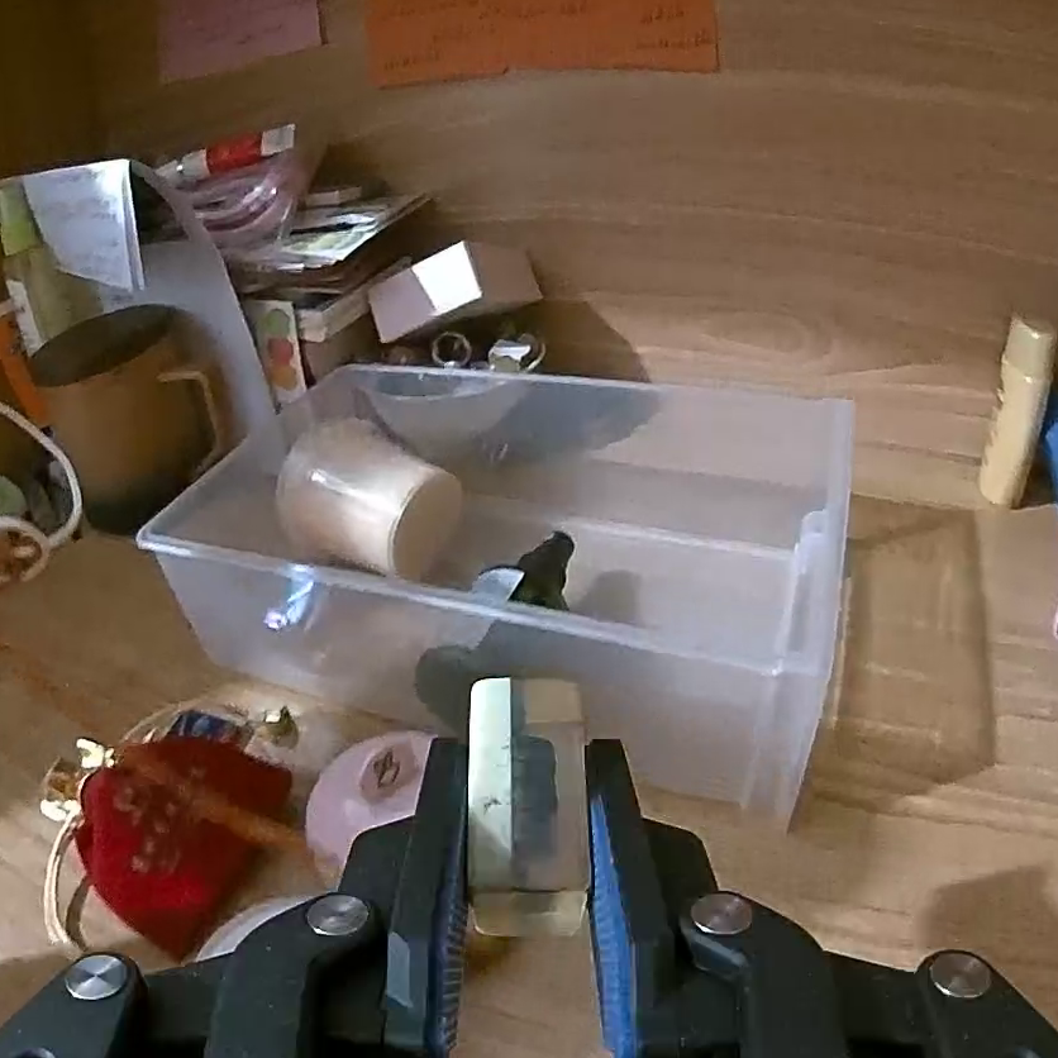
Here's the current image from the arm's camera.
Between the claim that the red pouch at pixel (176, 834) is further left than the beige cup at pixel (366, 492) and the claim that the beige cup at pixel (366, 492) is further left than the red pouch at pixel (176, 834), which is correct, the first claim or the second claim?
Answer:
The first claim.
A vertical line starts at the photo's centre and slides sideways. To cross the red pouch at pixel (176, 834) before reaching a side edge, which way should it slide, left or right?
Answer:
Left.
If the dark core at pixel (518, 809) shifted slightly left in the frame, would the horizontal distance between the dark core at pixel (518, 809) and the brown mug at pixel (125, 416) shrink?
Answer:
Yes.
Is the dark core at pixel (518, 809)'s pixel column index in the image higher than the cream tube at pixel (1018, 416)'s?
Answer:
No.
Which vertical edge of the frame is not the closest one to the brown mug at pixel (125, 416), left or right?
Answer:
Right.
